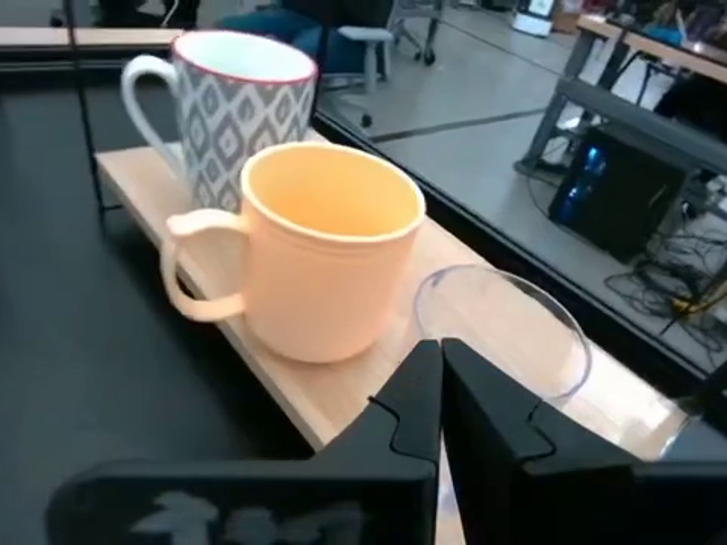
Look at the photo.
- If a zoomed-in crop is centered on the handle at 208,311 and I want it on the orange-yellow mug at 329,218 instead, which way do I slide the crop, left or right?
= right
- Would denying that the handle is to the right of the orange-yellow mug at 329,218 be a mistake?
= no
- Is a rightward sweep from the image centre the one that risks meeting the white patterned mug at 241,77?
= no
